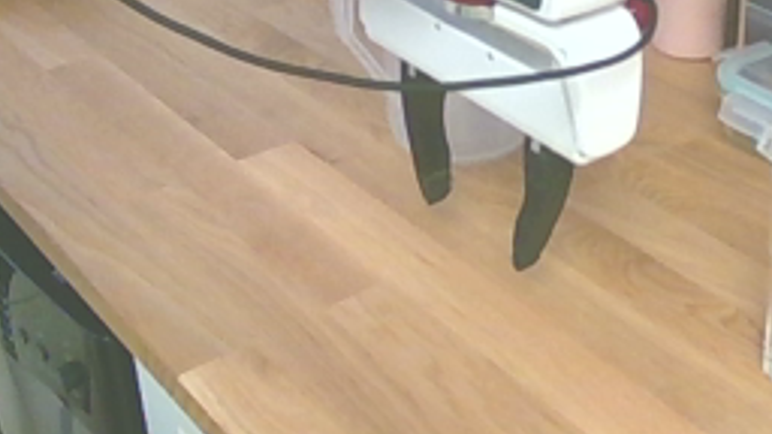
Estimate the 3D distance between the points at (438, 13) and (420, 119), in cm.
8.2
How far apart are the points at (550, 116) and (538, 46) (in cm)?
3.5
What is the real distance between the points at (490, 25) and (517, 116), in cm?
4.9
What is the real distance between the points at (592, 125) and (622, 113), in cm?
2.0
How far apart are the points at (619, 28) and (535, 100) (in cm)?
5.9
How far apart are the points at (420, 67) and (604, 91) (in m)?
0.152
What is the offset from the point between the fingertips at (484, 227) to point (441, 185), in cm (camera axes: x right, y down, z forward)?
-2.7, -2.5, 2.0
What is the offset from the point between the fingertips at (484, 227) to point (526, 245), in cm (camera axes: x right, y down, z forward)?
2.5, 0.7, -4.8
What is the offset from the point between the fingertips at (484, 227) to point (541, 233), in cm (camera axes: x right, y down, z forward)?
3.3, 0.1, -4.6
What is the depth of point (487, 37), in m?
0.619
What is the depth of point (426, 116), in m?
0.699
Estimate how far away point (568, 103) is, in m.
0.577
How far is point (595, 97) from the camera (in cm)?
57.0
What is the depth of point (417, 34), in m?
0.665
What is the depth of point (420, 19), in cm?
65.8
